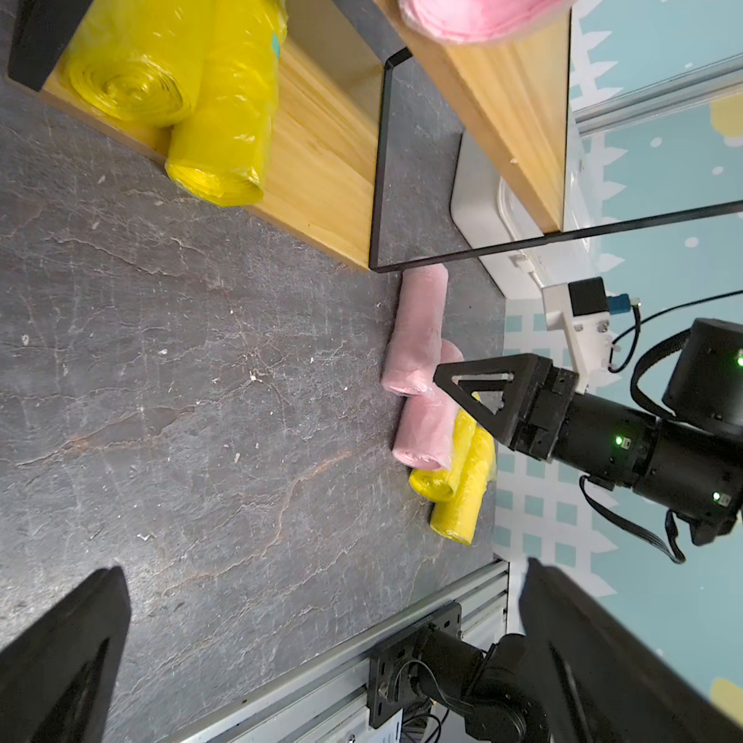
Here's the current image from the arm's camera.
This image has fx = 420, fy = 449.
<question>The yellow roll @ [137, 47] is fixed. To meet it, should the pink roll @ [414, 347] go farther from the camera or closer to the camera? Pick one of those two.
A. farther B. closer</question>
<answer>B.</answer>
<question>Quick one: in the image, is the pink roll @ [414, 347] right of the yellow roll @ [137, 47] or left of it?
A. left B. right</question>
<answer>B.</answer>
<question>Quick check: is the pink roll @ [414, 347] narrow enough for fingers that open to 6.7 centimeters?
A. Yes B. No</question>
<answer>A.</answer>
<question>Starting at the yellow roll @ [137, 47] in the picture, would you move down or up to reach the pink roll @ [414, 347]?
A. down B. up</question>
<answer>A.</answer>
